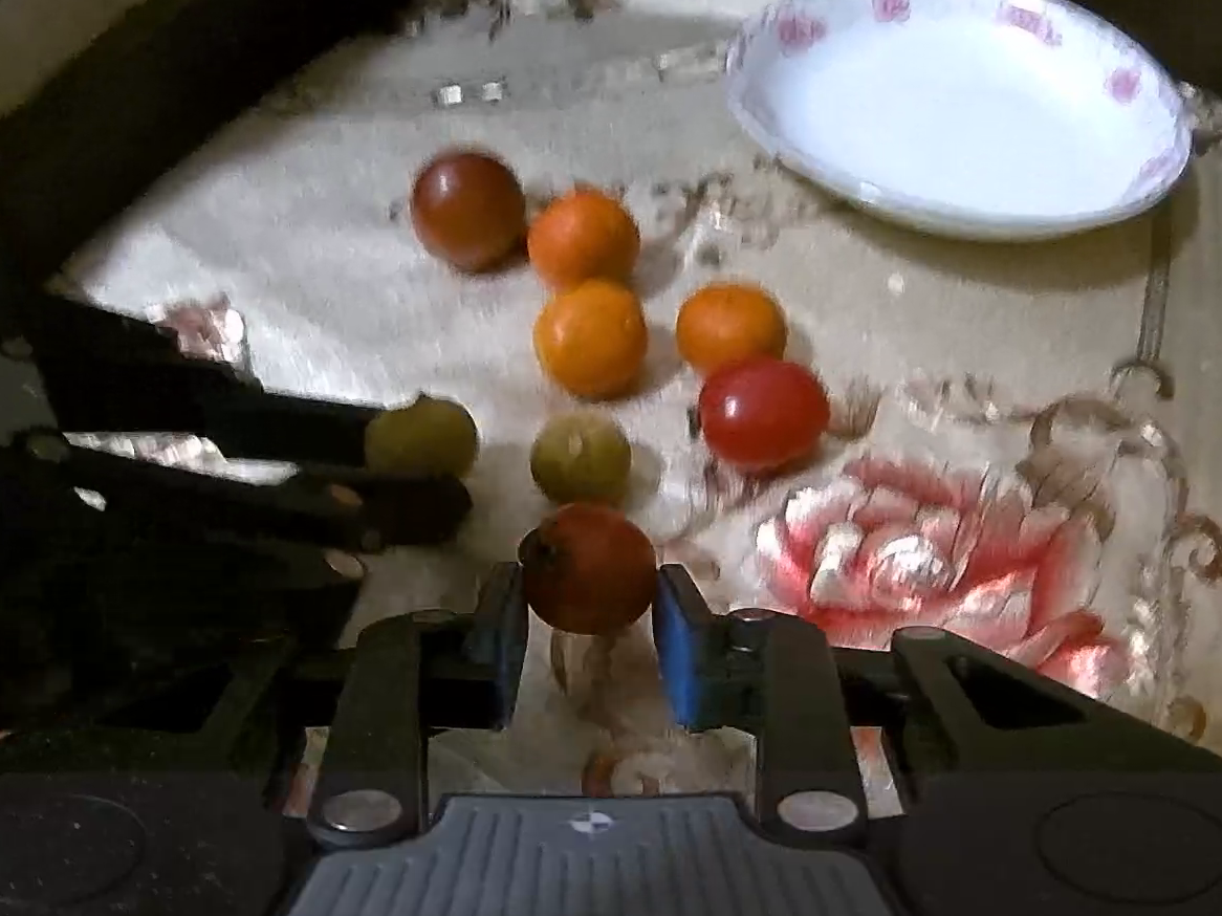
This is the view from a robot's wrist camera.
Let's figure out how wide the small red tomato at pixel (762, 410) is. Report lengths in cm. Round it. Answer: About 3 centimeters across.
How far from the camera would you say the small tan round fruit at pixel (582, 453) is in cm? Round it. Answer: Roughly 19 centimeters.
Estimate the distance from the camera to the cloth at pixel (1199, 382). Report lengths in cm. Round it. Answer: Its depth is about 18 centimeters.
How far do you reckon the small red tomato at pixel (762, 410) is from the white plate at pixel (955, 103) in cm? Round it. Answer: It comes to 18 centimeters.
